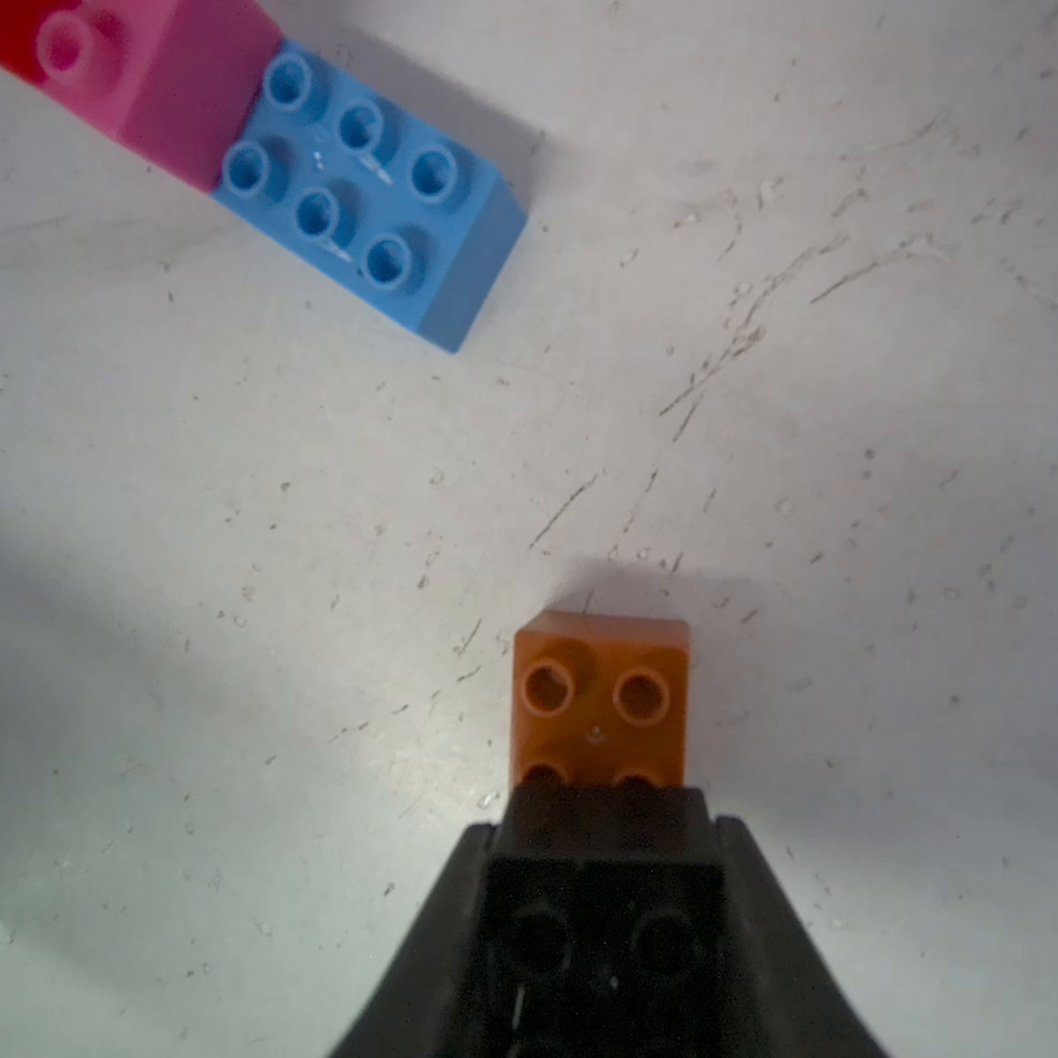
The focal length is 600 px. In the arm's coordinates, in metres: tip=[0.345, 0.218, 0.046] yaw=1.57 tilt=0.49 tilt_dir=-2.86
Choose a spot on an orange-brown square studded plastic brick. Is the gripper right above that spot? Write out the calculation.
Orange-brown square studded plastic brick: pixel (600, 670)
Where the gripper would land: (602, 856)
Error right in the image ≈ -0.002 m
Error up in the image ≈ 0.025 m
Image right, in the arm's axes = (cos(yaw), sin(yaw)) = (cos(1.57), sin(1.57)) = (0.001, 1.000)
Image up, in the arm's axes = (-sin(yaw), cos(yaw)) = (-1.000, 0.001)
Move = error right * image right + error up * image up = -0.002 * (0.001, 1.000) + 0.025 * (-1.000, 0.001) = (-0.025, -0.002) m
Goal = tip + move = (0.345, 0.218) + (-0.025, -0.002) = (0.320, 0.216) m
Distance to move = sqrt((-0.025)^2 + (-0.002)^2) = 0.025 m
Lined up (within 0.02 m)? 0.025 >= 0.02, so no
